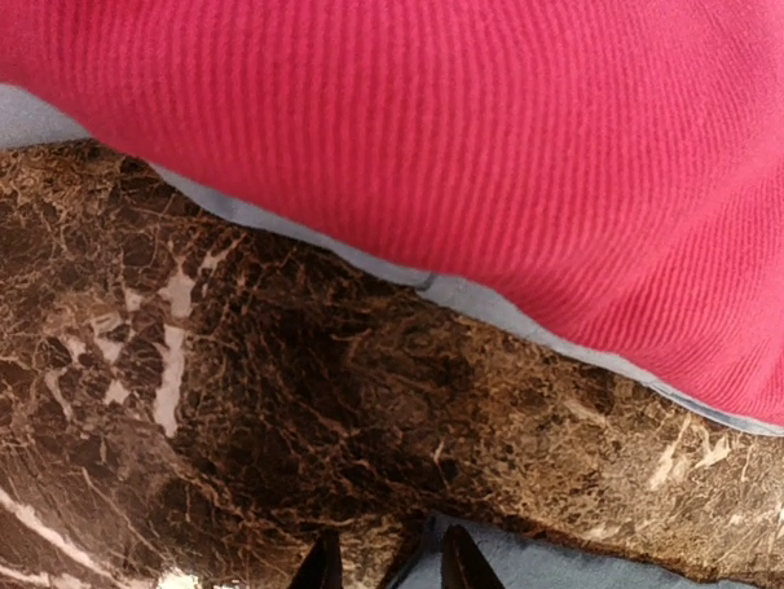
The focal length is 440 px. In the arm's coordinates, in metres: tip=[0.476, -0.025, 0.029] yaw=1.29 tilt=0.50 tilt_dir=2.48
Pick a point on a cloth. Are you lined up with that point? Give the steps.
Cloth: at (591, 159)
Going straight down, the gripper lands at: (384, 527)
Offset right in the picture ≈ 0.009 m
Offset up in the picture ≈ 0.066 m
Picture right, in the arm's axes = (cos(yaw), sin(yaw)) = (cos(1.29), sin(1.29)) = (0.277, 0.961)
Picture up, in the arm's axes = (-sin(yaw), cos(yaw)) = (-0.961, 0.277)
Move = offset right × picture right + offset up × picture up = 0.009 × (0.277, 0.961) + 0.066 × (-0.961, 0.277) = (-0.061, 0.027) m
New position = tip + move = (0.476, -0.025) + (-0.061, 0.027) = (0.415, 0.002) m
Distance to move = √((-0.061)² + 0.027²) = 0.067 m
Lined up (within 0.02 m)? 0.067 ≥ 0.02, so no
